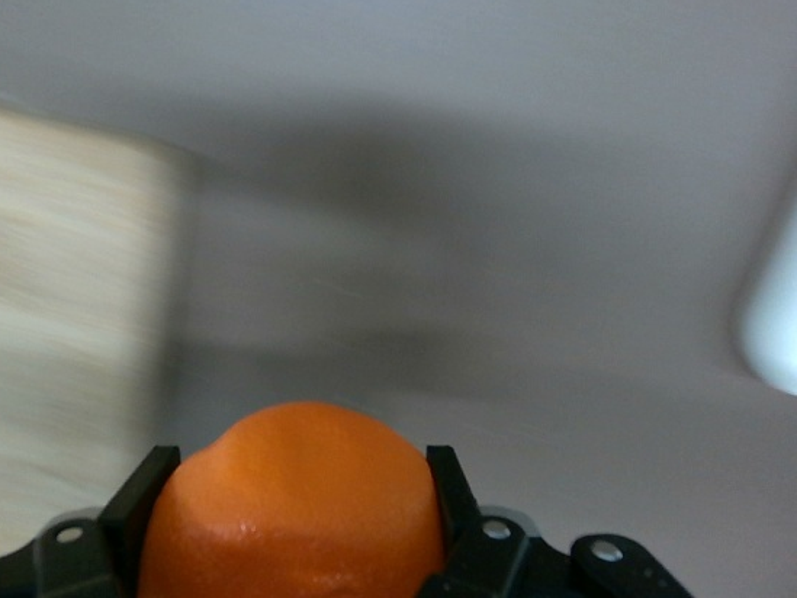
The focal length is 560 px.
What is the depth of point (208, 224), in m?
0.217
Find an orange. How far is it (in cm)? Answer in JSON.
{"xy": [311, 502], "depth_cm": 11.0}
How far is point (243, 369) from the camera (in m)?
0.238
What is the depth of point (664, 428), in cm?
24.2
